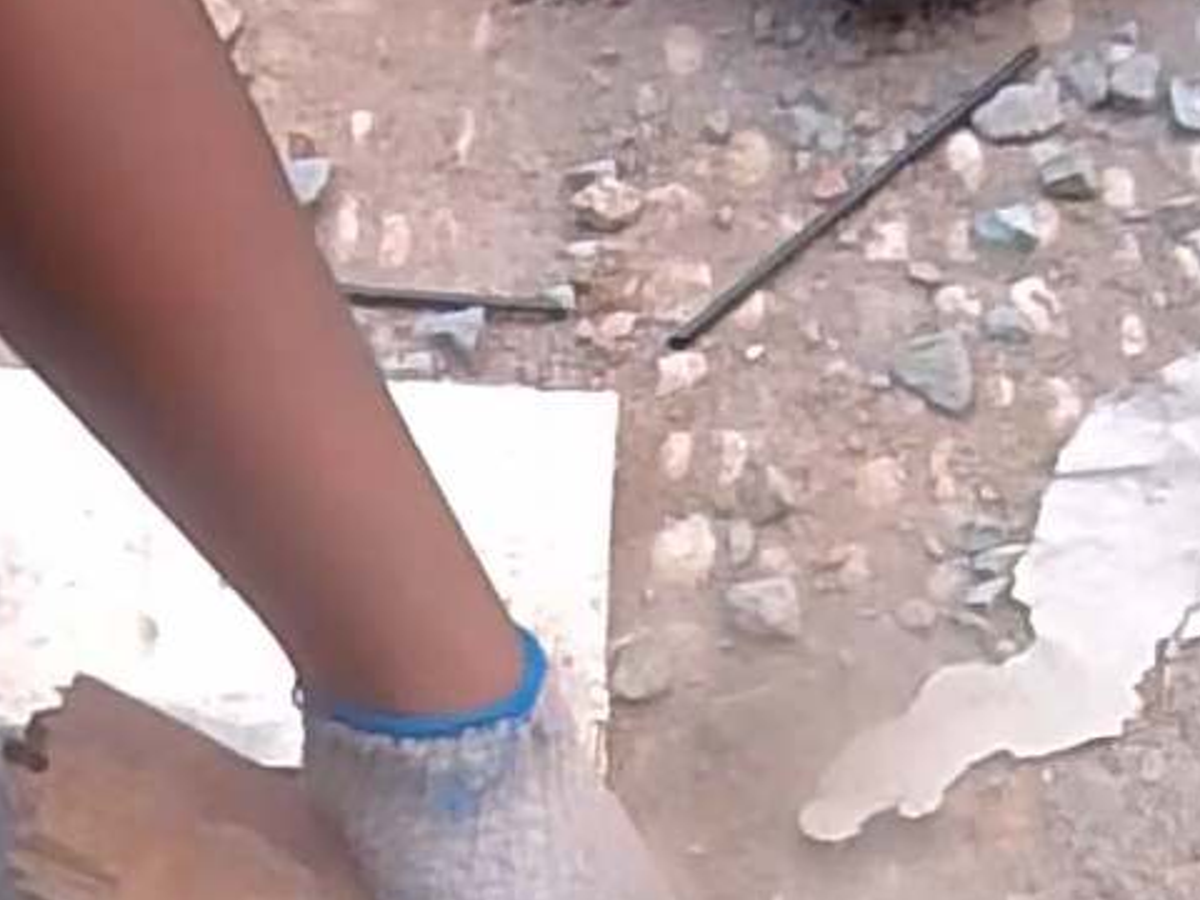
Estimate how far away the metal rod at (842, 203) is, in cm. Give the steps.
Endpoints: (667, 353), (1041, 48)
Actual size ≈ 19.9 cm
Size in the image = √((1041 − 667)² + (353 − 48)²) = 483 px
Focal length ≈ 1700 px
Distance = focal length × actual size ÷ size in the image = 1700 × 19.9 ÷ 483 = 70.0 cm
